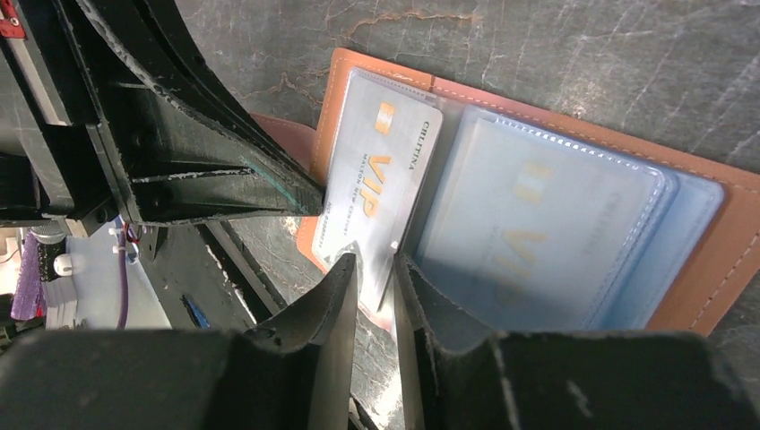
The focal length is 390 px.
How far to the left or right of where the gripper is pointing is the silver-white VIP card at pixel 389,127?
Right: 0.005 m
What's the sideways correction so the jaws line up with the card holder at pixel 719,269?
Options: left: 0.085 m | right: 0.085 m
right: 0.085 m
